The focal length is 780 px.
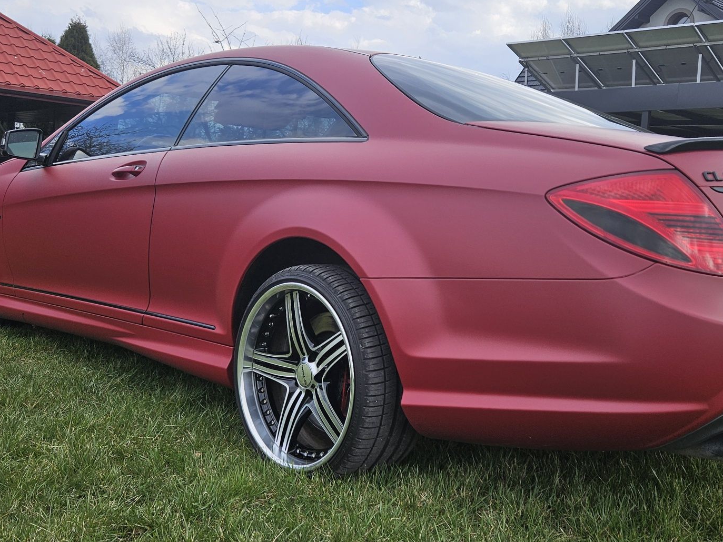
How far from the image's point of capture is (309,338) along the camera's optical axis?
2389mm

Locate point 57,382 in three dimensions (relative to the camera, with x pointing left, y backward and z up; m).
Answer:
(1.21, -3.18, -0.44)

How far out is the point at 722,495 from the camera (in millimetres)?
2172

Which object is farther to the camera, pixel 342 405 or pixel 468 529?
pixel 342 405

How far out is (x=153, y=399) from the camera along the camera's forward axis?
2973mm

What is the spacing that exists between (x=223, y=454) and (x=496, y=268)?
3.53 feet

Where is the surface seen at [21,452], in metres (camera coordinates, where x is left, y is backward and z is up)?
(1.01, -2.37, -0.54)

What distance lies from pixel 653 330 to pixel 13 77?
1697 centimetres

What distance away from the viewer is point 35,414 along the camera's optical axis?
8.94ft

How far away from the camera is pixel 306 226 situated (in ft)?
7.45

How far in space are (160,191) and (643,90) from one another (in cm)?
1307

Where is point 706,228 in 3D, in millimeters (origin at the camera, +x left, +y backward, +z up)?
(-785, -1739, 98)

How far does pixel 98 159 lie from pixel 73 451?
1429 millimetres

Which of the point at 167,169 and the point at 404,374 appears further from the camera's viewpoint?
the point at 167,169

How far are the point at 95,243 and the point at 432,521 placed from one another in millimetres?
1939

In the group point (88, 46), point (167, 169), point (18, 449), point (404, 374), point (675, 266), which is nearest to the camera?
point (675, 266)

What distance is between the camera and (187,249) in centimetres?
272

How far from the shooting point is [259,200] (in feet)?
8.06

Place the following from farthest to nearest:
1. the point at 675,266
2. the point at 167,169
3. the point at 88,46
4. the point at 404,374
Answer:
the point at 88,46 > the point at 167,169 > the point at 404,374 > the point at 675,266

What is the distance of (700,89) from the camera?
13.4m

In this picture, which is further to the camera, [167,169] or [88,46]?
[88,46]

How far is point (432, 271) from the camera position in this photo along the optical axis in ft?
6.45

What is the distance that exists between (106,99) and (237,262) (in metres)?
1.50
